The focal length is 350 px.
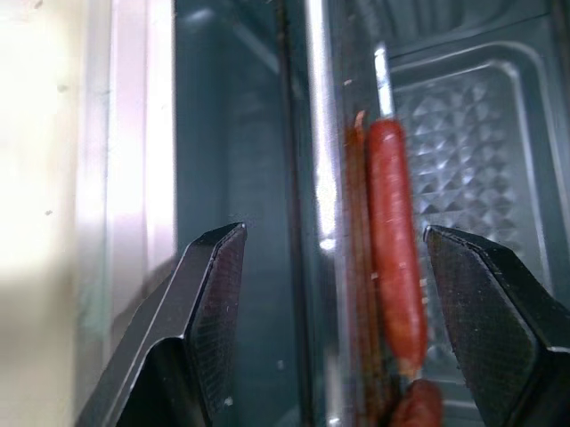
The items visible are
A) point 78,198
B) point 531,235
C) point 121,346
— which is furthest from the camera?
point 531,235

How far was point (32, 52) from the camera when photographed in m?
0.117

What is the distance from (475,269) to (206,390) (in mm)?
60

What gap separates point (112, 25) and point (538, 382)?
0.452 feet

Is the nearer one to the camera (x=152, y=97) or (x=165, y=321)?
(x=165, y=321)

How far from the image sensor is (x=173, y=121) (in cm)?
10.5

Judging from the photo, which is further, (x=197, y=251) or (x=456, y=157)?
(x=456, y=157)

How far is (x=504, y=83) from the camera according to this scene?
23.6 centimetres

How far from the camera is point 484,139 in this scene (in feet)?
0.785

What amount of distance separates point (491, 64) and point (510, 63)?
1.2 cm

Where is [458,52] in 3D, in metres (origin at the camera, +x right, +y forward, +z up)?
(0.125, 0.246, 0.114)

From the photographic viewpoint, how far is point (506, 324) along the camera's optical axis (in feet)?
0.208

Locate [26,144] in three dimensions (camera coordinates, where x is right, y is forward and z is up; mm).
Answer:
(-82, 111, 22)

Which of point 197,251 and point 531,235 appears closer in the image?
point 197,251

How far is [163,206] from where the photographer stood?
91 mm

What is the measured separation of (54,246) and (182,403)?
7.1cm

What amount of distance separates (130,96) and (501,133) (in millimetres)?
235

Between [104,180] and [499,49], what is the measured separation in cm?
26.3

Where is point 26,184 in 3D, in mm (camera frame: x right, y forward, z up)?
(-80, 108, 9)

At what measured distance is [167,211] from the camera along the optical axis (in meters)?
0.091

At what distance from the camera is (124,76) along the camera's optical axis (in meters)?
0.104

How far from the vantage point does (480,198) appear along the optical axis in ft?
0.777

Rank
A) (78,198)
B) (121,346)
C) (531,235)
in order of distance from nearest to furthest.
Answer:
1. (121,346)
2. (78,198)
3. (531,235)
